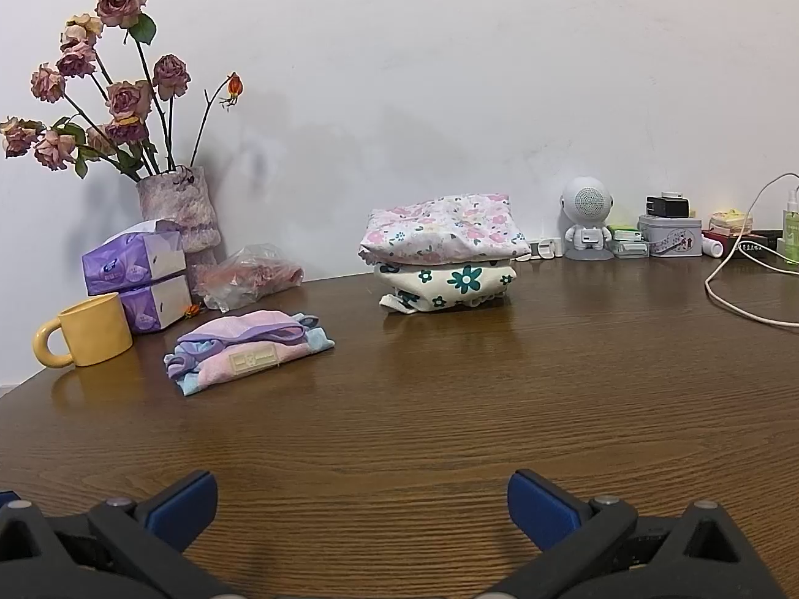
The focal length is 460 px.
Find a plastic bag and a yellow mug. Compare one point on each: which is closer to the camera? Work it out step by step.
Plastic bag: at (257, 270), depth ~ 67.9 cm
Yellow mug: at (94, 326), depth ~ 52.3 cm
Compare the depths: 52.3 < 67.9
Answer: yellow mug
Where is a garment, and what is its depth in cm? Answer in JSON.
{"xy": [468, 226], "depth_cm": 45.5}
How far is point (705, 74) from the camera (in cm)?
53.3
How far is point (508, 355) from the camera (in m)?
0.356
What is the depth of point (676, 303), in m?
0.413
